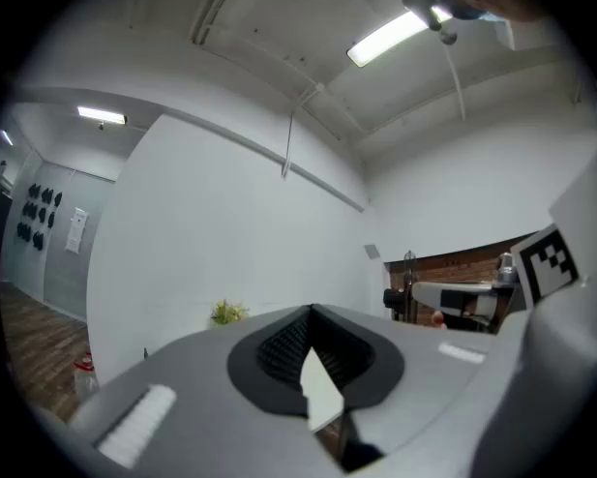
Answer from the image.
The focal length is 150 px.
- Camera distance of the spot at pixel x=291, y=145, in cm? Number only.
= 116
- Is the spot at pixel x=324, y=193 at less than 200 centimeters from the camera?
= yes
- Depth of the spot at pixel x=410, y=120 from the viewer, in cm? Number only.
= 125
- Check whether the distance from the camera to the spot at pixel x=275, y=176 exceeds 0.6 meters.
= yes
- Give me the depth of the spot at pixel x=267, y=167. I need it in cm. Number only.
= 102
